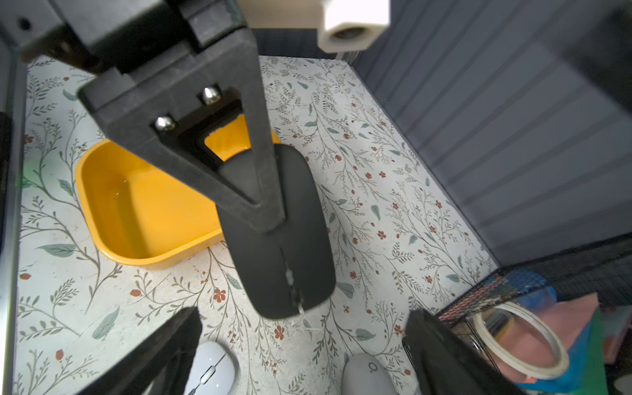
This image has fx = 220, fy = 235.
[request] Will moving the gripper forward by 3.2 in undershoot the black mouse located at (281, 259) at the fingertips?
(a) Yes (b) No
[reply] b
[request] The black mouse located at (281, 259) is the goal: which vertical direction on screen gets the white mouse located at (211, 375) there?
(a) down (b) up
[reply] b
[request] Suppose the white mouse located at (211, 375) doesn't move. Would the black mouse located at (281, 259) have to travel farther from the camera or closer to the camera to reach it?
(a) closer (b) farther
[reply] b
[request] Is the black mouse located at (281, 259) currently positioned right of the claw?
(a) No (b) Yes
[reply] a
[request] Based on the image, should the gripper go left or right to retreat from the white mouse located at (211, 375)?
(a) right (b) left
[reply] a
